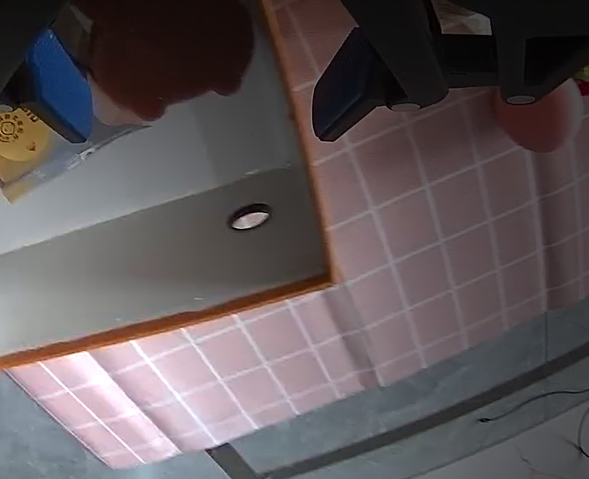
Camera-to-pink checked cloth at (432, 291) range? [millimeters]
380
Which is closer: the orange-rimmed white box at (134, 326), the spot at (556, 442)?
orange-rimmed white box at (134, 326)
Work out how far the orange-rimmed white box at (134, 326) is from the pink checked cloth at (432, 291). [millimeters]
236
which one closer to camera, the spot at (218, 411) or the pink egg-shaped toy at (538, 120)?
pink egg-shaped toy at (538, 120)
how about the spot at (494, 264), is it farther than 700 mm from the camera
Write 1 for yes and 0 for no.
0
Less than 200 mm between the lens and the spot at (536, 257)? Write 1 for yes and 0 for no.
0
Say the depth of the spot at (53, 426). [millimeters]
997
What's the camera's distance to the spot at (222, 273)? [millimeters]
234
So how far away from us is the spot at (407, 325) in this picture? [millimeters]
394
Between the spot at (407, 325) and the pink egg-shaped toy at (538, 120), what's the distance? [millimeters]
187
